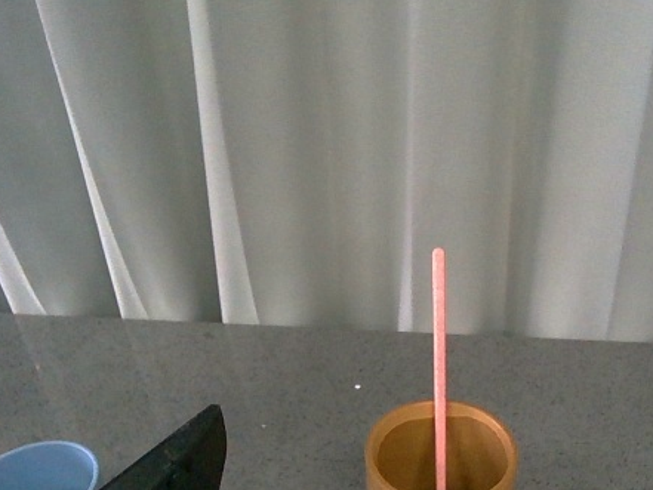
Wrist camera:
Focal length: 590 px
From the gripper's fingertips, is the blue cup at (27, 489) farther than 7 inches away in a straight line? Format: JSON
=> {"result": true}
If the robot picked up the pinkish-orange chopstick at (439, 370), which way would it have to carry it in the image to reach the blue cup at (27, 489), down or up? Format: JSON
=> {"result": "down"}
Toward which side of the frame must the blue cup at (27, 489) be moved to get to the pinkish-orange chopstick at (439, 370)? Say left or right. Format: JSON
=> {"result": "right"}
